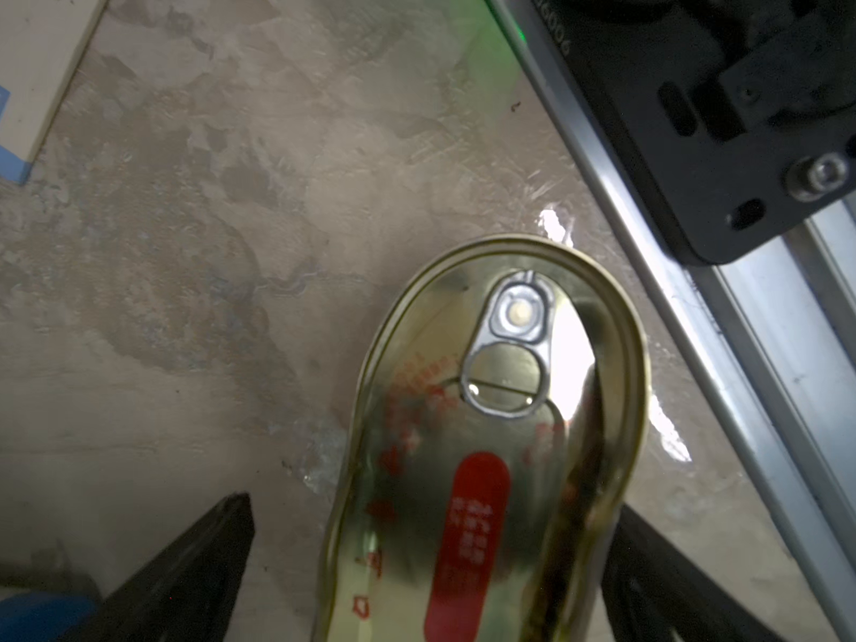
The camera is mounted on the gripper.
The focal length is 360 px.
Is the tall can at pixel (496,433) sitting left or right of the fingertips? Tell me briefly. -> Relative to my fingers, the tall can at pixel (496,433) is on my right.
